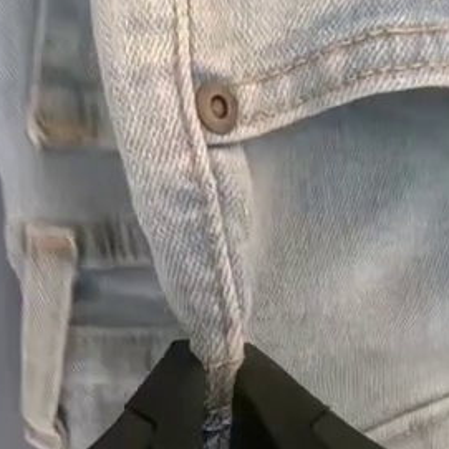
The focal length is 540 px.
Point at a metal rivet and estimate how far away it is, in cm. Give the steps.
Position in the image: (214, 98)
Opposite edges: (217, 82), (217, 133)
Span in the image = 133 - 82 = 51 px
True span ≈ 1.1 cm
Depth = focal length * true span / span in the image = 540 * 1.1 / 51 = 11.6 cm
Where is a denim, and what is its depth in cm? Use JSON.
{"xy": [413, 232], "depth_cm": 15.1}
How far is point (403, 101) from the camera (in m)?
0.143
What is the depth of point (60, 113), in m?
0.135
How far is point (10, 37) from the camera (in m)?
0.134
